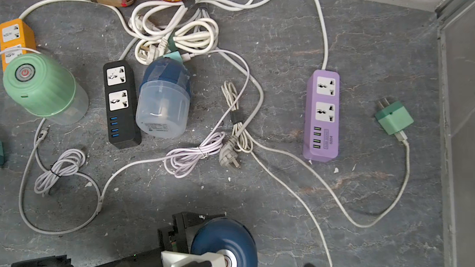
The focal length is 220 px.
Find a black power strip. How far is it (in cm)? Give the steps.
Location: (121, 101)
Opposite edges: (116, 61), (125, 147)
Size in the image = sqrt((125 - 116)^2 + (147 - 61)^2) = 86 px
True size ≈ 16.1 cm
Distance from the camera = focal length * true size / size in the image = 220 * 16.1 / 86 = 41.2 cm
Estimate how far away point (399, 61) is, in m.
0.468
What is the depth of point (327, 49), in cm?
46.9
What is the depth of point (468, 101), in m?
0.443
